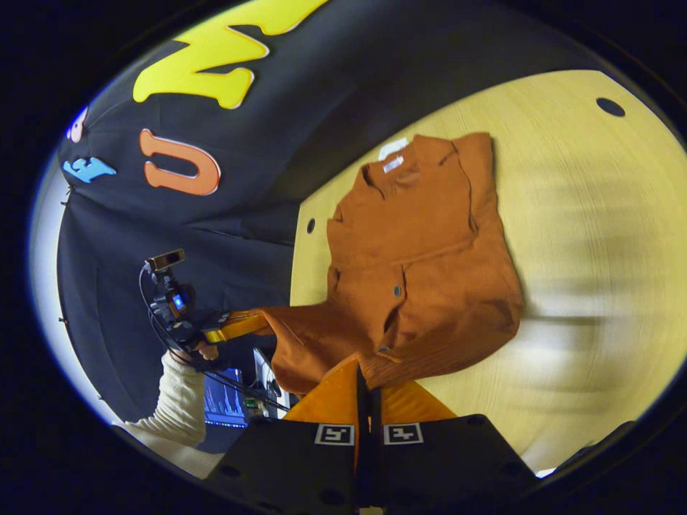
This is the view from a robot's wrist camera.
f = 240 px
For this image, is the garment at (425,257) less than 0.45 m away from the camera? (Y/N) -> Y
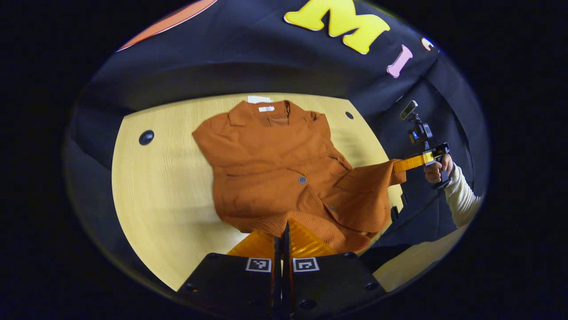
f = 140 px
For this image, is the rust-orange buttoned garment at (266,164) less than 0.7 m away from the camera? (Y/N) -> Y
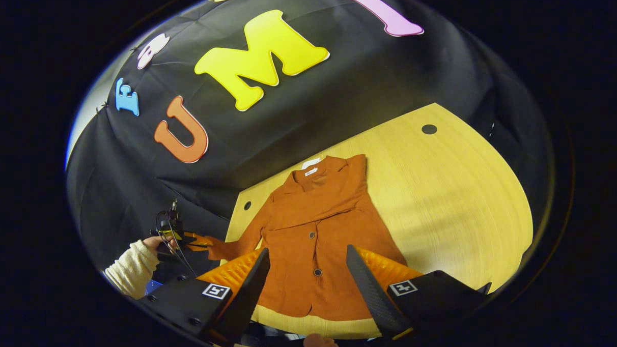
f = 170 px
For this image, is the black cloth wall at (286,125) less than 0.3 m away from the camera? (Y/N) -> N
